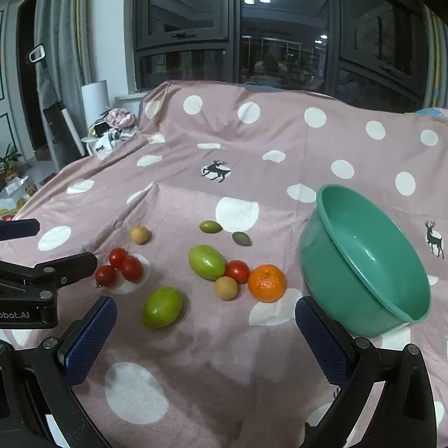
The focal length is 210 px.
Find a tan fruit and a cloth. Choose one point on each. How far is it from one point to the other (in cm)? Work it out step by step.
Tan fruit: pixel (226, 288), depth ≈ 23.5 cm
Cloth: pixel (234, 375), depth ≈ 15.9 cm
Gap across the image ≈ 6.5 cm
Depth gap = 23.5 - 15.9 = 7.6 cm
Distance = √(gap across the image² + depth gap²) = √(6.5² + 7.6²) = 10.0 cm
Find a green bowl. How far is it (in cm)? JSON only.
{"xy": [337, 240], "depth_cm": 15.4}
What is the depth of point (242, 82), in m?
1.058
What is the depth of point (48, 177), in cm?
144.6
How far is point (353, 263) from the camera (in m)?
0.138
